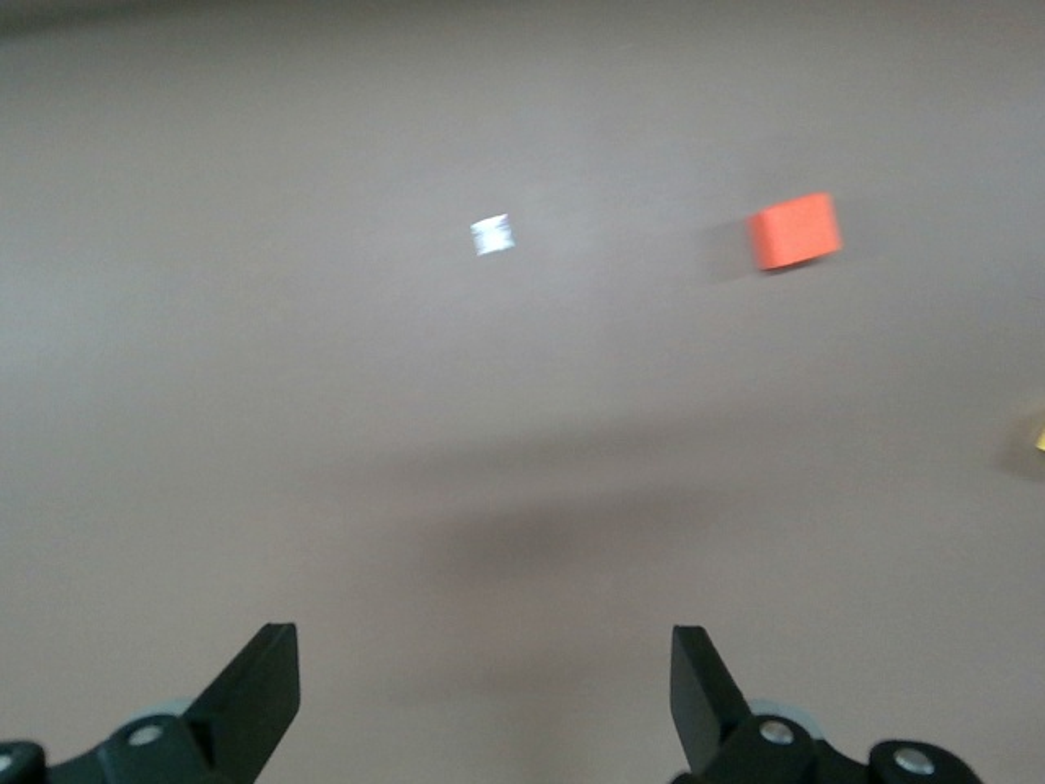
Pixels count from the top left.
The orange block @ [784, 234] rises 47 millimeters from the table.
